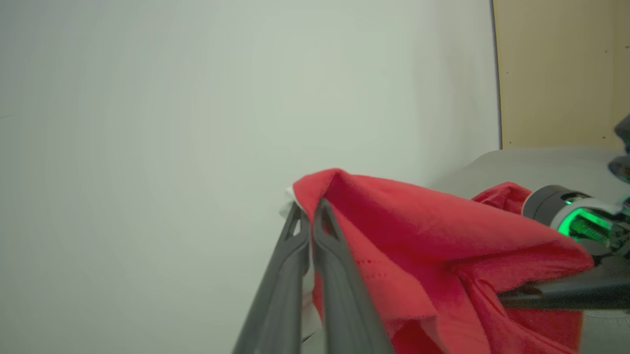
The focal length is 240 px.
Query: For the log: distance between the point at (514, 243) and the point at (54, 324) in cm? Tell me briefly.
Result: Looks like 81.5 cm.
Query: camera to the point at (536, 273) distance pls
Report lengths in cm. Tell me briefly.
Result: 12.9 cm from the camera.
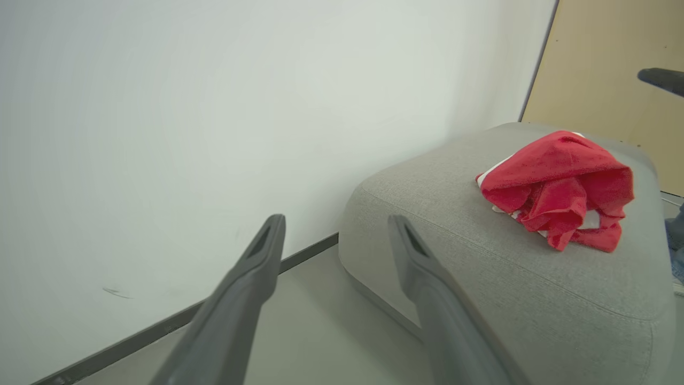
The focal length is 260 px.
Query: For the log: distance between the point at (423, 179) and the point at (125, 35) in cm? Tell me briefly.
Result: Looks like 60.8 cm.
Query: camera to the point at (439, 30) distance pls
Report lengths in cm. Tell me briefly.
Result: 86.6 cm from the camera.
